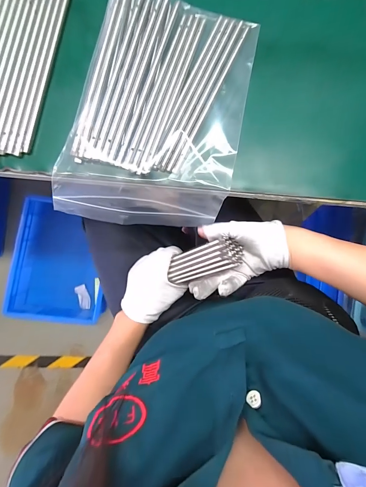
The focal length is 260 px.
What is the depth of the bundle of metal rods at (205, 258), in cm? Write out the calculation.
Edge pixels: (166, 275), (242, 247)
True size ≈ 11.6 cm
Size in pixels = sqrt((242 - 166)^2 + (275 - 247)^2) = 81 px
Distance = focal length * true size / size in pixels = 260 * 11.6 / 81 = 37.2 cm
